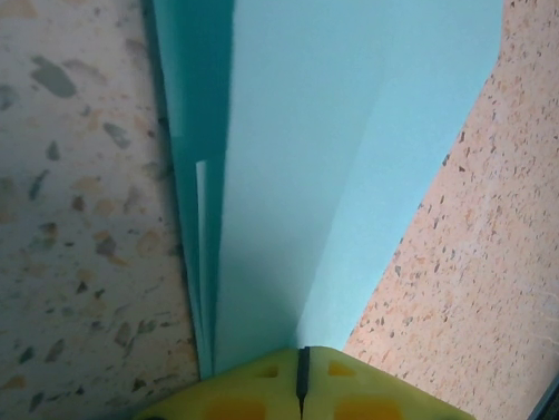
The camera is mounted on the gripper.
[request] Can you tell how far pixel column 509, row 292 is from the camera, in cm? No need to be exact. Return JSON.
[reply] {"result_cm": 19}
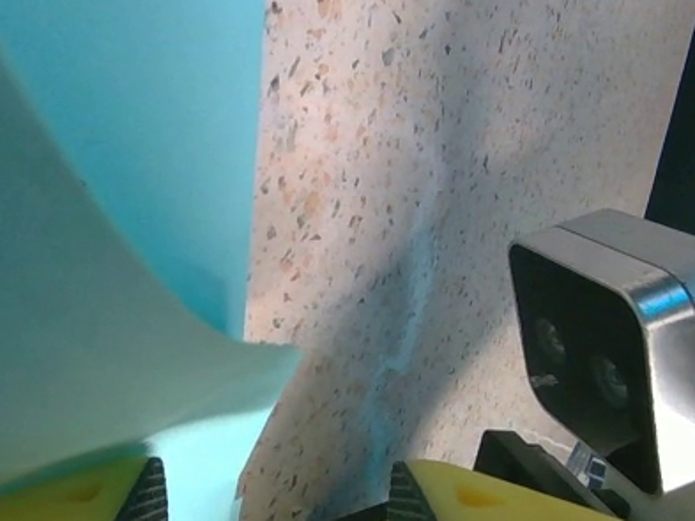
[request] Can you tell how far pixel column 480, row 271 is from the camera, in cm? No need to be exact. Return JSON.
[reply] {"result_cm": 22}
